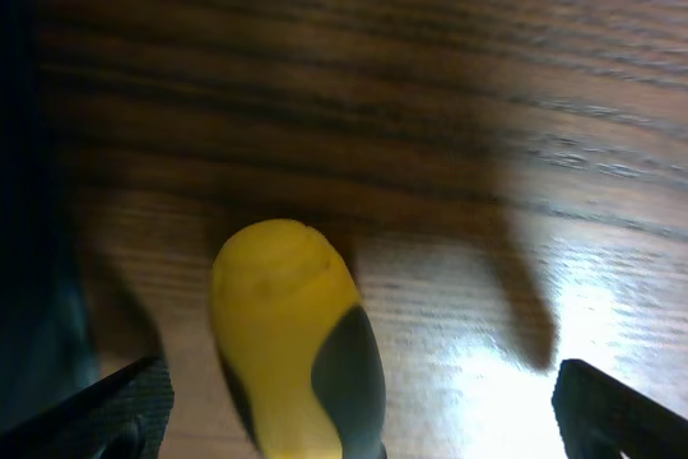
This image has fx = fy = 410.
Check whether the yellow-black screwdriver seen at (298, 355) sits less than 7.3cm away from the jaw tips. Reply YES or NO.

YES.

